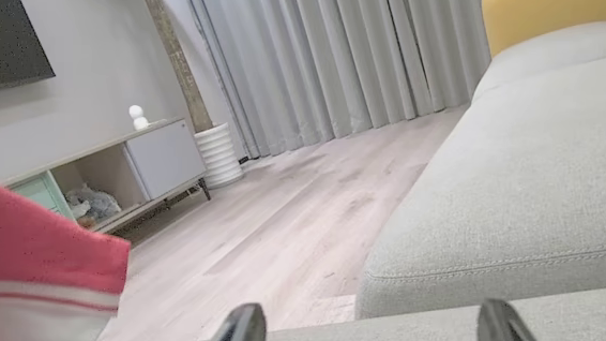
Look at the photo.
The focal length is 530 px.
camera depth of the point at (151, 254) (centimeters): 239
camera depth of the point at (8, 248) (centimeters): 35
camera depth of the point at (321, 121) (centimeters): 393
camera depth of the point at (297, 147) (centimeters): 406
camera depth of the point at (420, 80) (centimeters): 360
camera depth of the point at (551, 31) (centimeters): 236
